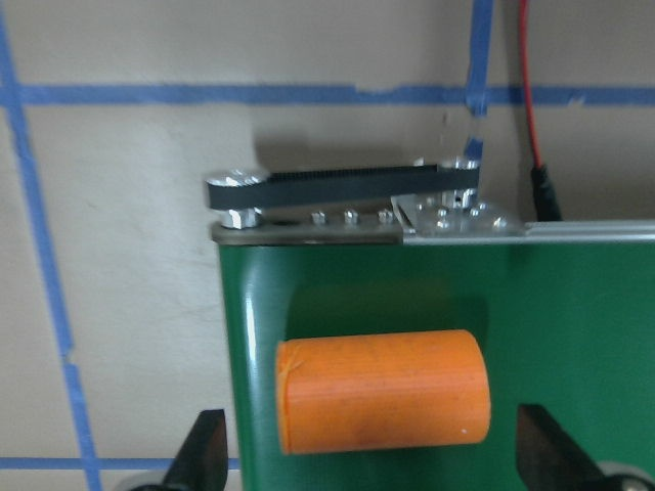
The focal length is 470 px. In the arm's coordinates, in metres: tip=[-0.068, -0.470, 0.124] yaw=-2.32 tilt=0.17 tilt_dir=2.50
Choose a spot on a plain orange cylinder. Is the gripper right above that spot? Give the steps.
Plain orange cylinder: at (385, 388)
Going straight down, the gripper lands at: (360, 374)
Gap right in the picture ~ 0.010 m
Gap up in the picture ~ -0.005 m
Picture right, in the arm's axes = (cos(yaw), sin(yaw)) = (cos(-2.32), sin(-2.32)) = (-0.681, -0.732)
Picture up, in the arm's axes = (-sin(yaw), cos(yaw)) = (0.732, -0.681)
Move = gap right * picture right + gap up * picture up = 0.010 * (-0.681, -0.732) + (-0.005) * (0.732, -0.681) = (-0.010, -0.004) m
New position = tip + move = (-0.068, -0.470) + (-0.010, -0.004) = (-0.078, -0.474) m
Distance to move = sqrt((-0.010)**2 + (-0.004)**2) = 0.011 m
Lined up (within 0.02 m)? 0.011 < 0.02, so yes
